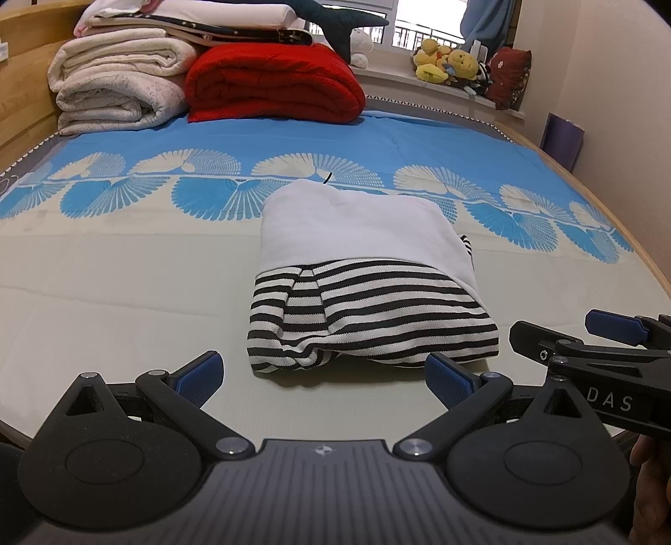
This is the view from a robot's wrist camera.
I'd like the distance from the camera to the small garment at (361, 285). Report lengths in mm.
292 mm
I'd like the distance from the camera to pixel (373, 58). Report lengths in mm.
1447 mm
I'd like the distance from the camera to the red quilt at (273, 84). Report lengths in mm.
786 mm
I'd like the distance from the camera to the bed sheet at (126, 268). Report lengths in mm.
372 mm
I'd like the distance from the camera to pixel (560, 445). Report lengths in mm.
49 mm
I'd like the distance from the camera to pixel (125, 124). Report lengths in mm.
769 mm
